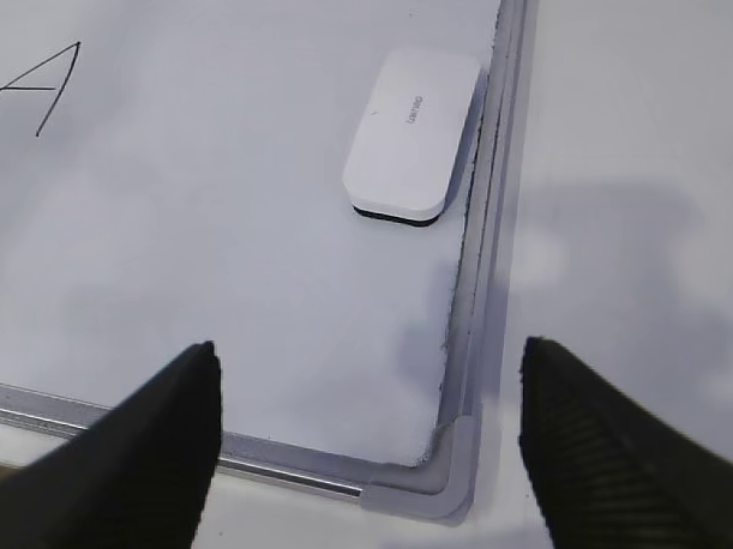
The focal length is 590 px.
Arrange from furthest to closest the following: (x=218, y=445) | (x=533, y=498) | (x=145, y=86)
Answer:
(x=145, y=86), (x=533, y=498), (x=218, y=445)

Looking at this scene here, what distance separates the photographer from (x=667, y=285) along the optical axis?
12.98 inches

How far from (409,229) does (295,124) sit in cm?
12.1

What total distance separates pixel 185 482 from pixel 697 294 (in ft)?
1.015

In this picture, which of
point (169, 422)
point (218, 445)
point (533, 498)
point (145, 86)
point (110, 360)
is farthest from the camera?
point (145, 86)

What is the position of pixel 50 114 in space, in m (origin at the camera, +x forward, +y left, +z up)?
(0.431, 0.229, 0.117)

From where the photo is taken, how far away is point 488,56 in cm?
42.6

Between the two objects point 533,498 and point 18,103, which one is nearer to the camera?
point 533,498

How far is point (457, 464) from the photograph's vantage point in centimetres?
27.3

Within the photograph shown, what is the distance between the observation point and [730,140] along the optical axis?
378 millimetres

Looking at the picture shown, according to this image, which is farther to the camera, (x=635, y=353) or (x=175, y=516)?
(x=635, y=353)

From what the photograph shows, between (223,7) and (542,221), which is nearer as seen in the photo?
(542,221)

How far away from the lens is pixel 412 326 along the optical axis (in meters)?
0.322

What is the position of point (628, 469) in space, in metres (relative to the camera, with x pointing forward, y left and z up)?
(0.076, -0.033, -0.025)

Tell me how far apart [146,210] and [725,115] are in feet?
1.261

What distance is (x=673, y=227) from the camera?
0.349 m

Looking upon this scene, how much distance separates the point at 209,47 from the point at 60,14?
143mm

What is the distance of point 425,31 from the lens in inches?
17.53

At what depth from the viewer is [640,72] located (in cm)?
41.4

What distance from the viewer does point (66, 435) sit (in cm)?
31.0

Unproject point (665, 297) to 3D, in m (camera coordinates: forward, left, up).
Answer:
(0.326, -0.165, -0.013)

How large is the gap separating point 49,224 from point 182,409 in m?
0.332

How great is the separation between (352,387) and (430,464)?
0.057m
